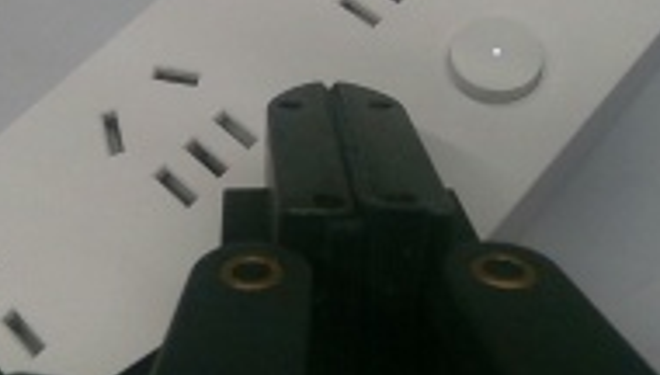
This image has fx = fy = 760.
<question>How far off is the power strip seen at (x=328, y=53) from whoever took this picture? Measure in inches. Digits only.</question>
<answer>4.8</answer>
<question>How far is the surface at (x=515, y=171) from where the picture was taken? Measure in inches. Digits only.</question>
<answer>4.5</answer>
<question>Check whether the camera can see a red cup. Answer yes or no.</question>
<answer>no</answer>
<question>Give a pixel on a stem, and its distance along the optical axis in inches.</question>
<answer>no stem in view</answer>
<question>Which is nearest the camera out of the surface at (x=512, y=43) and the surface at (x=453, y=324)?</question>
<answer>surface at (x=453, y=324)</answer>
